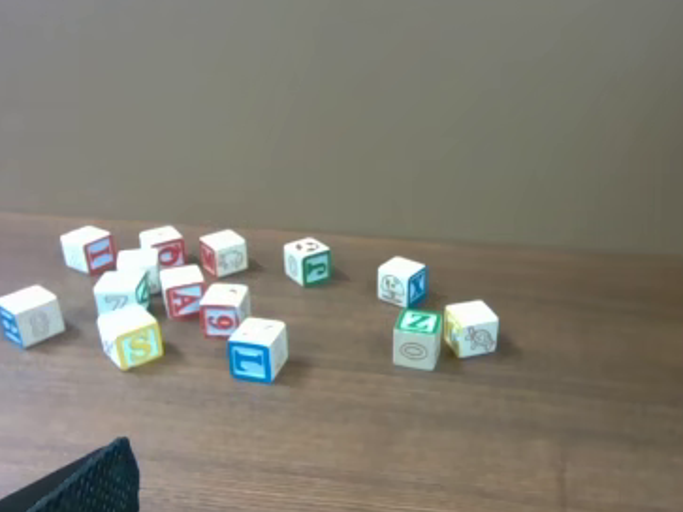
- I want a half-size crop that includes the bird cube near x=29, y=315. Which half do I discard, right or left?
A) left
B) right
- B
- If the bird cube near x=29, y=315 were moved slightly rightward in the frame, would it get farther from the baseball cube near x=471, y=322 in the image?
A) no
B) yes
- A
